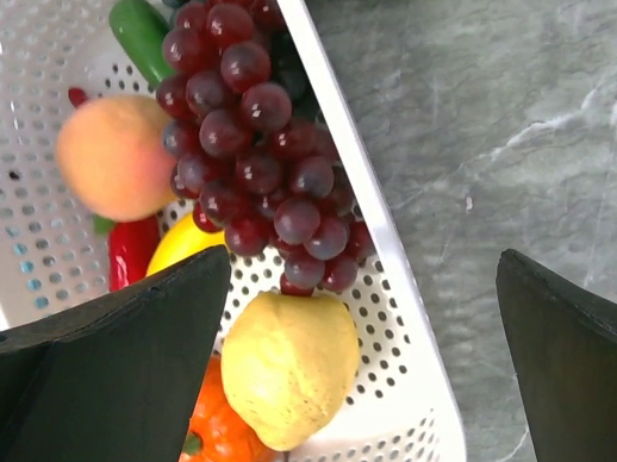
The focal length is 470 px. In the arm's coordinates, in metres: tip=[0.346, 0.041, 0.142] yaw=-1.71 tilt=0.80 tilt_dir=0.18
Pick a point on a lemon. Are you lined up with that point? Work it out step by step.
Lemon: pixel (290, 364)
Going straight down, the gripper lands at: (393, 235)
Gap right in the image ≈ -0.057 m
Gap up in the image ≈ -0.073 m
Image right, in the arm's axes = (cos(yaw), sin(yaw)) = (cos(-1.71), sin(-1.71)) = (-0.139, -0.990)
Image up, in the arm's axes = (-sin(yaw), cos(yaw)) = (0.990, -0.139)
Move = gap right · image right + gap up · image up = -0.057 · (-0.139, -0.990) + (-0.073) · (0.990, -0.139) = (-0.064, 0.067) m
Goal = tip + move = (0.346, 0.041) + (-0.064, 0.067) = (0.282, 0.108) m
Length of the move = √((-0.064)² + 0.067²) = 0.093 m
Lined up (within 0.02 m)? 0.093 ≥ 0.02, so no
